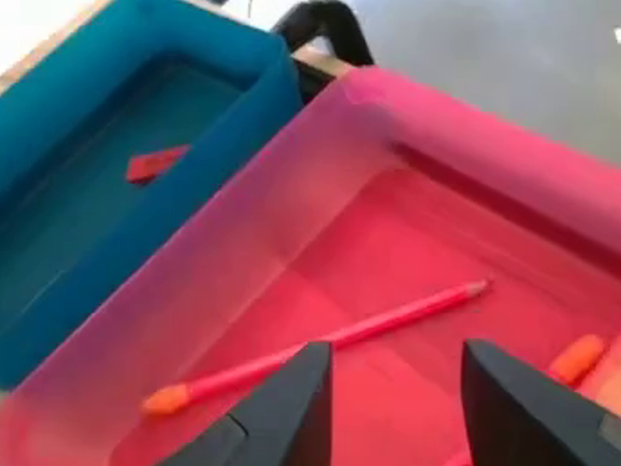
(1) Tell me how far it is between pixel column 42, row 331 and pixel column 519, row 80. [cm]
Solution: 142.4 cm
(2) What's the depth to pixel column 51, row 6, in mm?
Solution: 2483 mm
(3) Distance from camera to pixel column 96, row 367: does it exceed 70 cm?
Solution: nope
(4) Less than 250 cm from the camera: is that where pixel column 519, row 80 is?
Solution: yep
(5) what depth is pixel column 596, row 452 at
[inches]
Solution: 2.4 in
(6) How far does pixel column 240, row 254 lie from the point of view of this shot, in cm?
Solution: 32.3 cm
